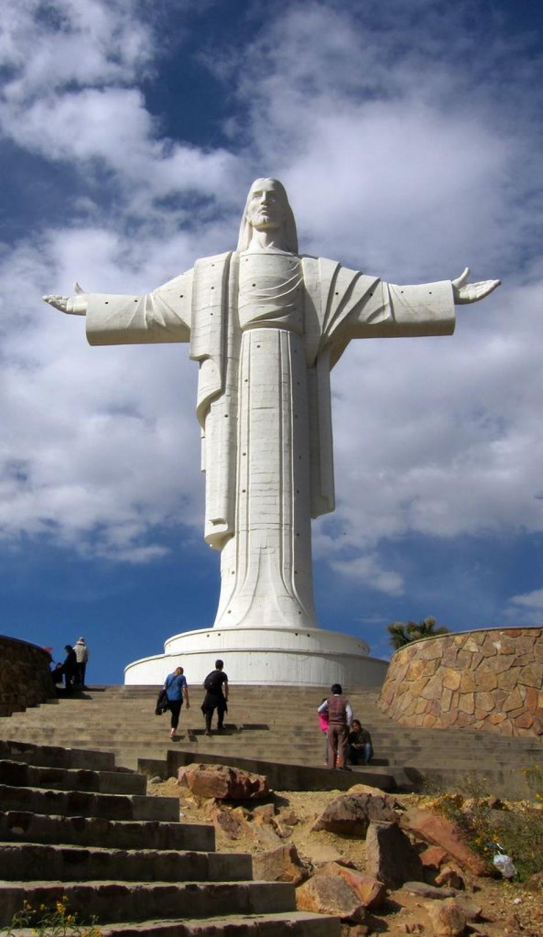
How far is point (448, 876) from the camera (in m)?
6.590
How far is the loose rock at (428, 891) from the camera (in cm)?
635.9
